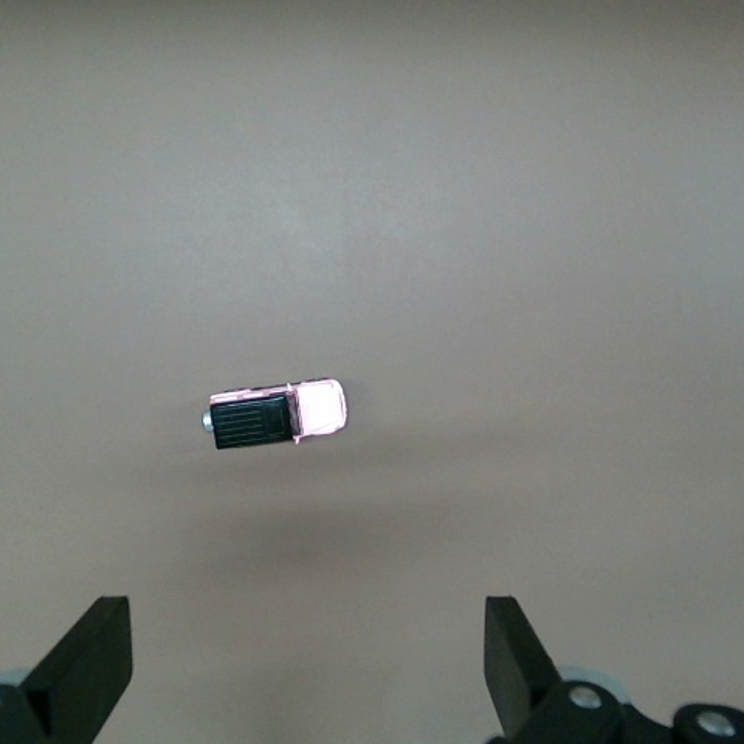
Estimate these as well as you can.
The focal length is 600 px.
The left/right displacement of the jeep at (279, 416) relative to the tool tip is 0.051 m left.
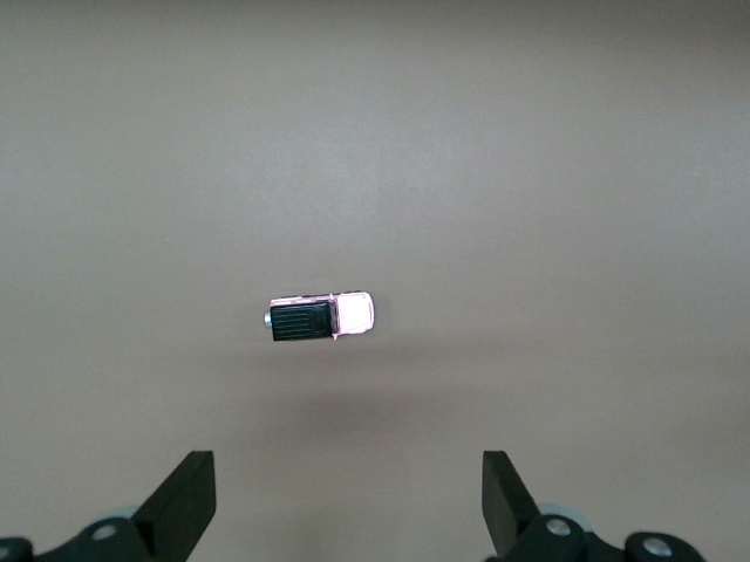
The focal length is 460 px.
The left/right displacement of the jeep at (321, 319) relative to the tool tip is 0.058 m left.
